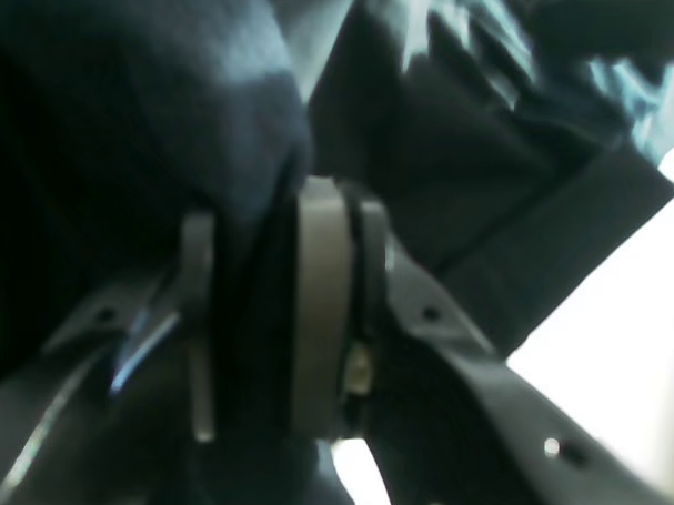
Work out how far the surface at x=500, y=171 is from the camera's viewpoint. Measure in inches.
7.9

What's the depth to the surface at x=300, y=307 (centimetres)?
9.3

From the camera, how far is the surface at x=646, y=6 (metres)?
0.173

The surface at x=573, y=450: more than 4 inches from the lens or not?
no

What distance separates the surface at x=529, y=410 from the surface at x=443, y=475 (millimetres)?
14

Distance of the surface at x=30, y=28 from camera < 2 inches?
no

